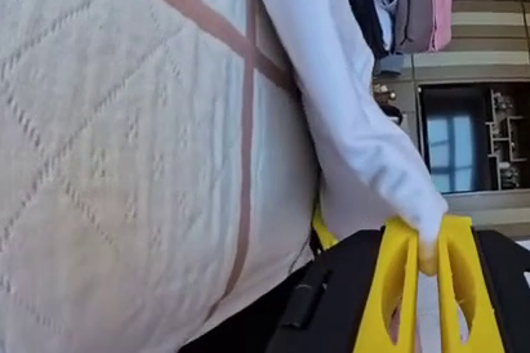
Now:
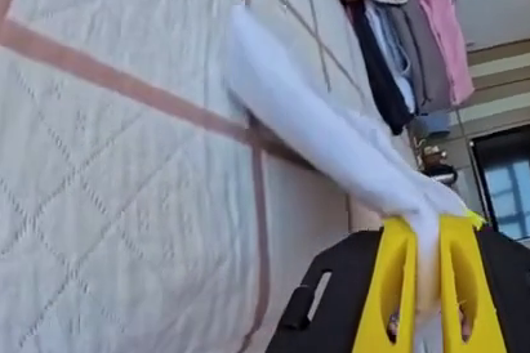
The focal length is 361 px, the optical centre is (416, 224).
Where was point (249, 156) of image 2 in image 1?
[241, 73]
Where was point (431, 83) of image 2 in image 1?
[414, 23]
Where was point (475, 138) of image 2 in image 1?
[424, 85]
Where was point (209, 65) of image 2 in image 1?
out of view
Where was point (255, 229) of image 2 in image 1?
[238, 172]
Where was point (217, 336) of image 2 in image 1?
[180, 314]
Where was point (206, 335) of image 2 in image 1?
[170, 316]
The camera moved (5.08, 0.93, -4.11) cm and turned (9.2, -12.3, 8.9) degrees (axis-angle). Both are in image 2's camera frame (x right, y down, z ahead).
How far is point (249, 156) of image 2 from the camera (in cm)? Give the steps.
Match in image 1: (241, 73)
Lens distortion: too large to triangulate
Estimated depth ≈ 21.4 cm
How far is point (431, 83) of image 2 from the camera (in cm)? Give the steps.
Match in image 1: (414, 23)
Lens distortion: too large to triangulate
Estimated depth ≈ 69.2 cm
